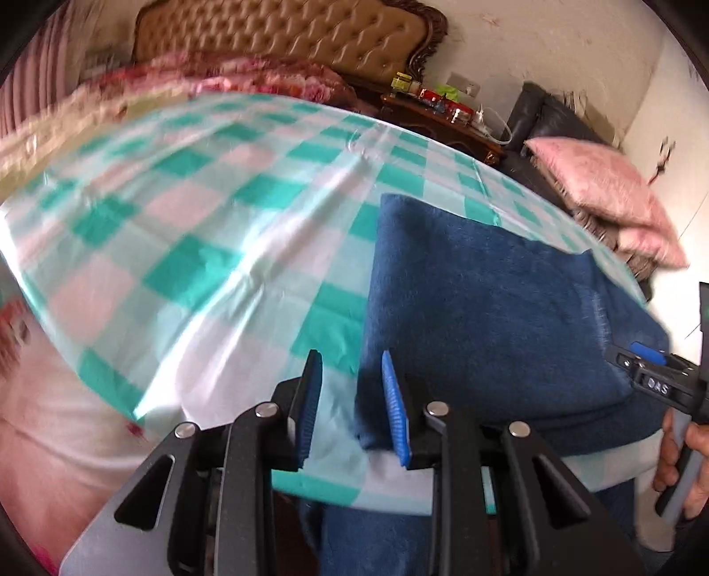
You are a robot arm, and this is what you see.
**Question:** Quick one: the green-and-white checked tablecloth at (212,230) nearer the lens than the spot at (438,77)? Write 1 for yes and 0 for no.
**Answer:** 1

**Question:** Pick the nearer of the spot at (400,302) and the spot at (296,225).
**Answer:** The spot at (400,302).

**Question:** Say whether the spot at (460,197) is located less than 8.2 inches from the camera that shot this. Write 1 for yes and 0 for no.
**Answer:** 0

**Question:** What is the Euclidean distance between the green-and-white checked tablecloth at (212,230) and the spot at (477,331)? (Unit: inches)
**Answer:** 7.9 inches.

